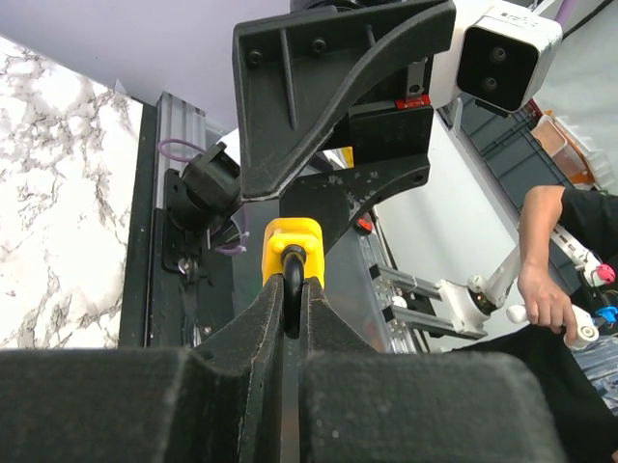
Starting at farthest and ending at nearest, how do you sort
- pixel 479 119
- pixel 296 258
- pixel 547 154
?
pixel 479 119 → pixel 547 154 → pixel 296 258

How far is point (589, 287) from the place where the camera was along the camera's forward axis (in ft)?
2.404

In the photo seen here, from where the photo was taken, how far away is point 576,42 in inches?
90.56

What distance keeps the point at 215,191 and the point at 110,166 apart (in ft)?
0.608

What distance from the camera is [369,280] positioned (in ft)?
2.873

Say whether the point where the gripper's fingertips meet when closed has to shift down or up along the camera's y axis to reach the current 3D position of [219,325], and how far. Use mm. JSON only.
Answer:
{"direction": "down", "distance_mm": 107}

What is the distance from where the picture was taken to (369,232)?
0.970 metres

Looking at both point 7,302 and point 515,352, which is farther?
point 515,352

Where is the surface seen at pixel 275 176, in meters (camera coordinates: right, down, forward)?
(-0.014, -0.023, 0.147)

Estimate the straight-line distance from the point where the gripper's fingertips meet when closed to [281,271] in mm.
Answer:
12

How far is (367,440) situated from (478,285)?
1060 millimetres

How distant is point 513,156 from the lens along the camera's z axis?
234.0cm

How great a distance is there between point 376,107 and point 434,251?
7.991ft

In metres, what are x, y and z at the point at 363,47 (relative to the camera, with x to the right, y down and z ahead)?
(0.024, -0.087, 0.173)

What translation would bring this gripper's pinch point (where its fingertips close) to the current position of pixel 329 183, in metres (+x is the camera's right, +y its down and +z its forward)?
(0.018, -0.053, 0.095)

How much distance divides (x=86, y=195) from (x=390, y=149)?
0.439m

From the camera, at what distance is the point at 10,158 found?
18.15 inches

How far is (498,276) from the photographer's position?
0.952 m

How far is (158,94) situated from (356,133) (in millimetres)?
639

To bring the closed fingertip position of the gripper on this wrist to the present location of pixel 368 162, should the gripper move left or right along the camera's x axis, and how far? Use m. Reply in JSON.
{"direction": "right", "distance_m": 0.044}

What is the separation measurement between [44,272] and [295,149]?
1.312 feet

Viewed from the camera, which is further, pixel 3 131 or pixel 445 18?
pixel 3 131

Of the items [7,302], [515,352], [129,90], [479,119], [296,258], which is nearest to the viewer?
[296,258]

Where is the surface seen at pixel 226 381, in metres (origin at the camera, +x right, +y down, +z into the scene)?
(-0.010, 0.017, 0.044)

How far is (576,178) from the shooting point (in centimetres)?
211.0

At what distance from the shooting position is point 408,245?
8.876 ft

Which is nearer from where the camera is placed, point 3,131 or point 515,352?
point 3,131
